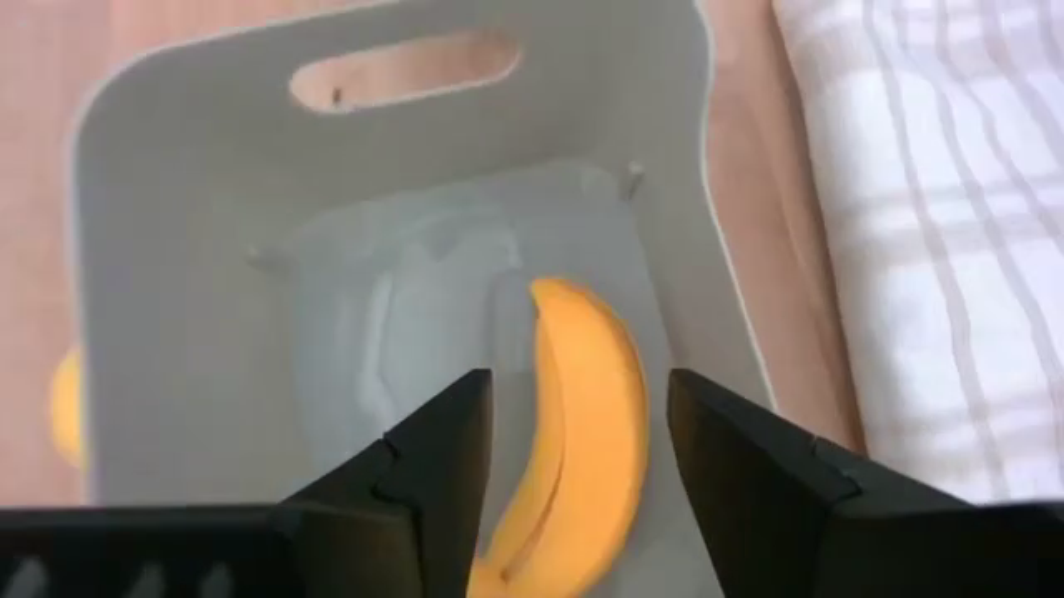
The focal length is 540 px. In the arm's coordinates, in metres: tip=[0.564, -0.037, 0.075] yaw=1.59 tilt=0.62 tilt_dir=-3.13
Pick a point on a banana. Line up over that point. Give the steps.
Banana: at (571, 512)
Spot straight below the gripper: (574, 410)
Offset right in the image ≈ -0.001 m
Offset up in the image ≈ -0.026 m
Image right, in the arm's axes = (cos(yaw), sin(yaw)) = (cos(1.59), sin(1.59)) = (-0.019, 1.000)
Image up, in the arm's axes = (-sin(yaw), cos(yaw)) = (-1.000, -0.019)
Move = offset right × image right + offset up × image up = -0.001 × (-0.019, 1.000) + (-0.026) × (-1.000, -0.019) = (0.026, -0.001) m
Target = tip + move = (0.564, -0.037) + (0.026, -0.001) = (0.590, -0.038) m
Length of the move = √(0.026² + (-0.001)²) = 0.026 m
Lined up before moving (within 0.02 m)? 0.026 ≥ 0.02, so no
